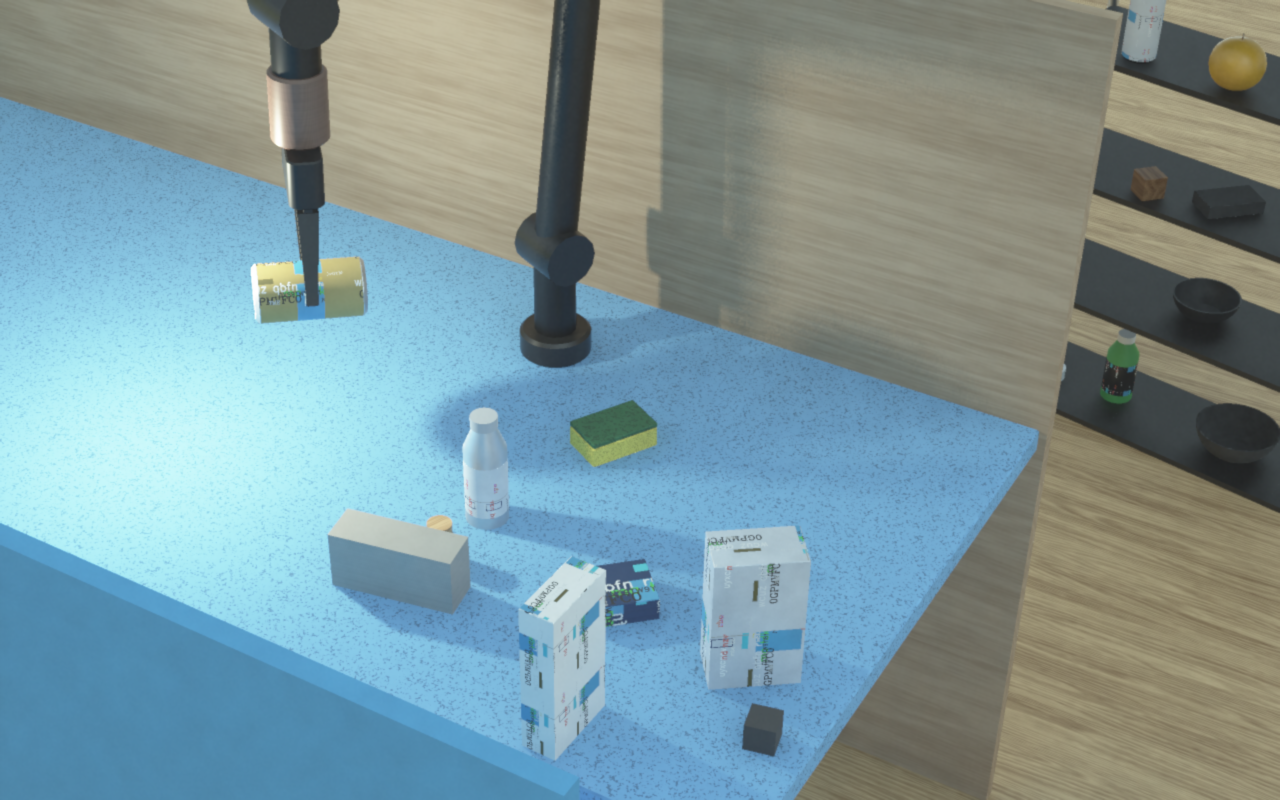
sensor-to-box seen at column 562, row 657 distance (m): 1.79
estimated 3D distance, the can seen at column 289, row 290 to the cube seen at column 762, row 729 (m): 0.71
measured depth of the cube seen at column 762, row 729 (m): 1.85
estimated depth of the block seen at column 399, row 560 (m): 2.01
the surface at column 459, row 546-the surface at column 51, row 702 closer to camera: surface at column 51, row 702
the can seen at column 289, row 290 depth (from camera) (m): 2.12
the surface at column 573, row 661 distance to camera (m): 1.82
the surface at column 402, row 326/the surface at column 400, row 625 closer to camera: surface at column 400, row 625
